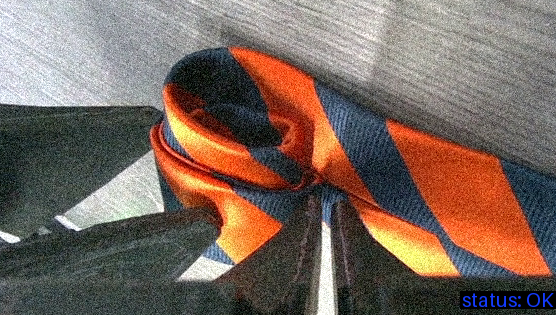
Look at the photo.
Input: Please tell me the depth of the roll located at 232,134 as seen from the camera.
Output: 5.7in.
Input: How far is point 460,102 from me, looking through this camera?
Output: 4.2in.
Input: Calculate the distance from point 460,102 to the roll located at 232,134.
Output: 2.8in.
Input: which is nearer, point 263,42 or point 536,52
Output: Point 536,52.
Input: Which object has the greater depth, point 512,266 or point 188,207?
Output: Point 188,207.
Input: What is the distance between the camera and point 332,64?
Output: 4.9in.
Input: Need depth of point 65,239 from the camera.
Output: 4.8in.
